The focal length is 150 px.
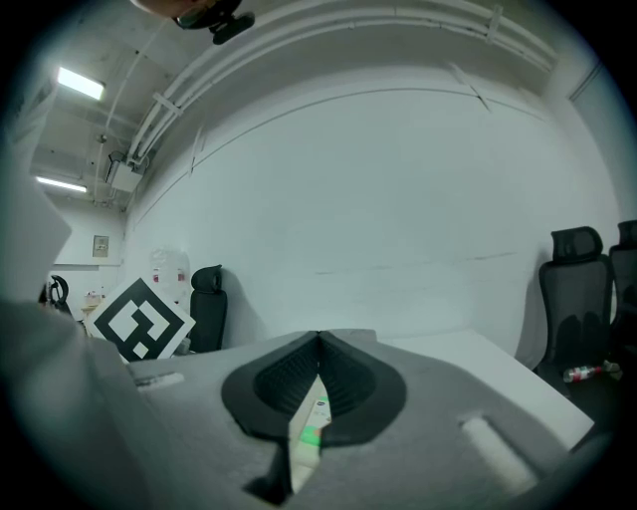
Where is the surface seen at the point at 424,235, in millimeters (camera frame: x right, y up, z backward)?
(448, 85, -566)

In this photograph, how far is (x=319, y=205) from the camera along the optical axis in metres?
0.70

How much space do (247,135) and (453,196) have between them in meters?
1.37

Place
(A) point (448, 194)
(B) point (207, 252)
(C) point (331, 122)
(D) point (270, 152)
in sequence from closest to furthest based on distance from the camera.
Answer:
(A) point (448, 194)
(C) point (331, 122)
(D) point (270, 152)
(B) point (207, 252)

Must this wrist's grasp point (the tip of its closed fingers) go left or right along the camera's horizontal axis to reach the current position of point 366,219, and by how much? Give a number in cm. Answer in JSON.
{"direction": "right", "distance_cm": 21.4}

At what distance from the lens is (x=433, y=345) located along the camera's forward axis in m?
0.51

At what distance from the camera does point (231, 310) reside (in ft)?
2.73

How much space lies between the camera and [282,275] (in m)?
0.74

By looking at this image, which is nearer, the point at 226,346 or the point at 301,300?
the point at 301,300

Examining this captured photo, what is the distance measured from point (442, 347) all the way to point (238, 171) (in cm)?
152.7

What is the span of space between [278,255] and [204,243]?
65.7 cm

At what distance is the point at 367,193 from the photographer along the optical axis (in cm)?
64.1

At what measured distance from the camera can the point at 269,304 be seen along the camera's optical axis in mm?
754

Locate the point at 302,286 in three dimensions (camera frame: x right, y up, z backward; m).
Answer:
(-0.087, -0.149, -0.707)

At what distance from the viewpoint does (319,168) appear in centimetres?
71.0

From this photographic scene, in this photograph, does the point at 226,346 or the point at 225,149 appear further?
the point at 225,149

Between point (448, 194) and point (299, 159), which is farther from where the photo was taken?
point (299, 159)

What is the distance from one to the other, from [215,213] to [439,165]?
1367 mm

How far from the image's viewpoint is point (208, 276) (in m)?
0.73

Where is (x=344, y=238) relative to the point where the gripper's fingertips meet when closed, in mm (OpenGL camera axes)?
(117, 128, -555)

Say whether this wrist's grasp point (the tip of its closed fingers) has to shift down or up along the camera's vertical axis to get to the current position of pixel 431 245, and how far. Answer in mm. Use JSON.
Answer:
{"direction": "up", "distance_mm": 95}

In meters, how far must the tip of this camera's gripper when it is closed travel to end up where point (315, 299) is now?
0.60

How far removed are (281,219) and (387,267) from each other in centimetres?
56.4

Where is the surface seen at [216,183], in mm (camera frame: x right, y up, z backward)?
(-781, 539, -936)

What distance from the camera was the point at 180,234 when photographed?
1.05m

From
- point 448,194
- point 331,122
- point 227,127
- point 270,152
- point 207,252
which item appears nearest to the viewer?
point 448,194

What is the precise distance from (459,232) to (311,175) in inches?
29.86
